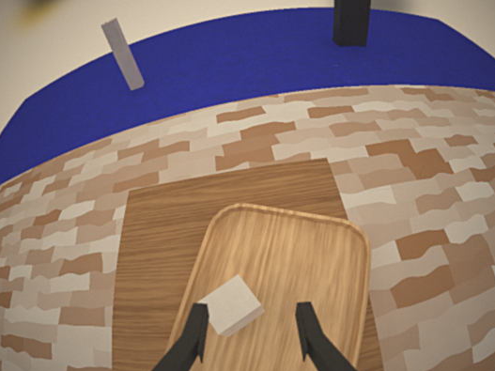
Q: In the approach direction, what's the distance between the fingertips and the tray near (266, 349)? Give it in centimetres.
A: Approximately 4.2 cm
Q: In the approach direction, what's the distance between the fingertips and the block? Give it in centimetres.
A: Approximately 5.1 cm
Q: In the approach direction, what's the distance between the fingertips and point (33, 270)? Give it in centimetres.
A: Approximately 12.4 cm
Q: In the approach direction, what's the distance between the fingertips and point (74, 293)? Give it in centimetres.
A: Approximately 9.7 cm
Q: In the approach direction, what's the distance between the fingertips and point (148, 268)? Give it in centimetres.
A: Approximately 11.9 cm
Q: Do we move right or left to line up with the tray?
A: Right
